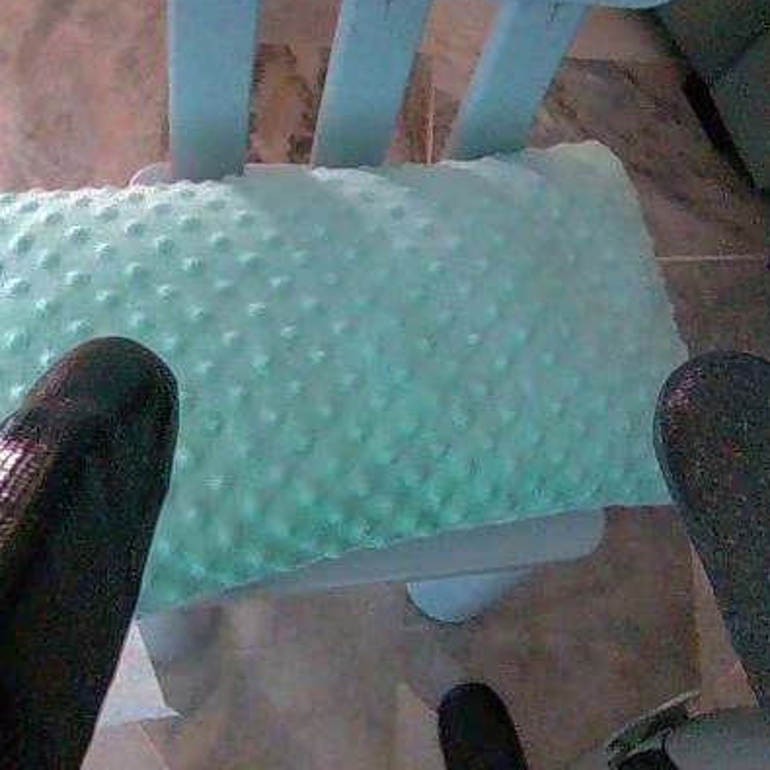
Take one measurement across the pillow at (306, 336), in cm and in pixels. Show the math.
Physical span ≈ 24.2 cm
Opposite edges: (291, 165), (329, 585)
Span in the image = sqrt((329 - 291)^2 + (585 - 165)^2) = 422 px
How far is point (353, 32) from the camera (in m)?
0.42
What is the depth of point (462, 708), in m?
0.71
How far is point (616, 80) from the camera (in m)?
1.05
